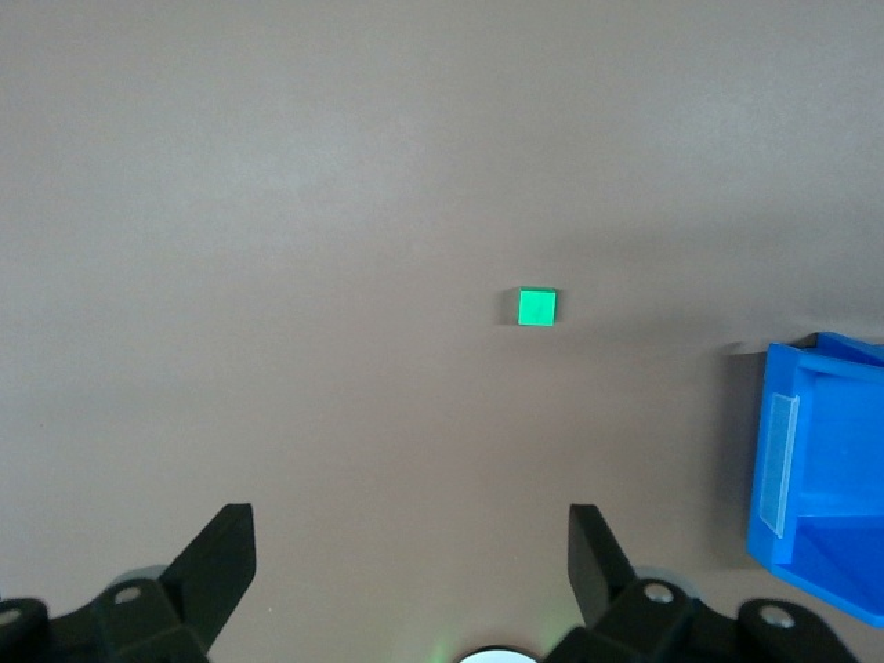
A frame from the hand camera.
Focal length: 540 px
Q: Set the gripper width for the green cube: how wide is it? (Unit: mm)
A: 41 millimeters
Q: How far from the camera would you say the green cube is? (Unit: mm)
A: 557 millimeters
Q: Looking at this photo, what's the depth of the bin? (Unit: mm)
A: 601 millimeters
